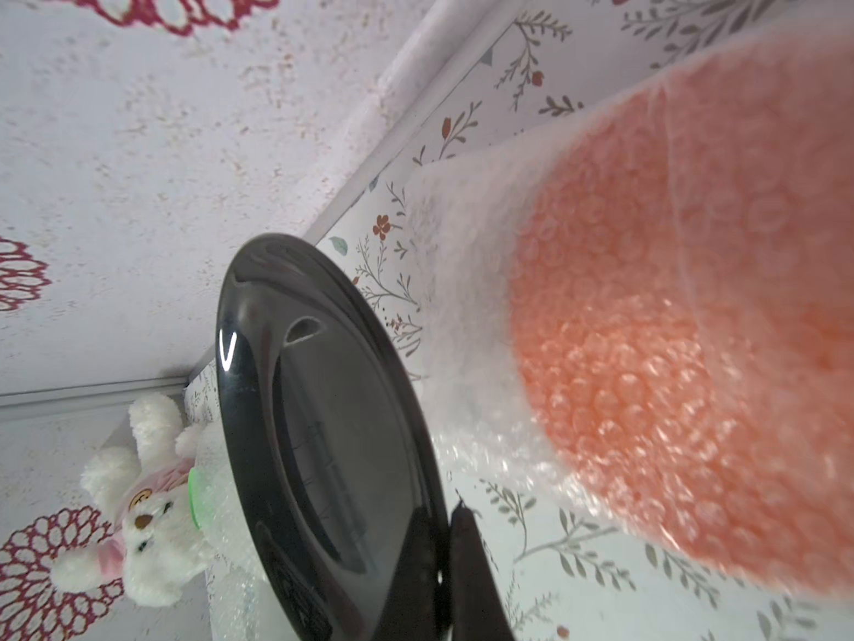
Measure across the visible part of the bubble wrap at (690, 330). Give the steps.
Real size ≈ 15.0 cm
Opposite edges: (690, 58), (690, 555)
Apparent size = 555 - 58 = 497 px
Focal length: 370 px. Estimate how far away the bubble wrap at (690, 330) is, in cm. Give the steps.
Distance = focal length × real size / apparent size = 370 × 15.0 / 497 = 11.2 cm
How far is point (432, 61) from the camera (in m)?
0.247
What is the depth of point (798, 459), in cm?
10.0
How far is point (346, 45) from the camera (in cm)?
23.3
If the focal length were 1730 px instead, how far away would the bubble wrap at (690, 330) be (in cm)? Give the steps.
Distance = focal length × real size / apparent size = 1730 × 15.0 / 497 = 52.2 cm
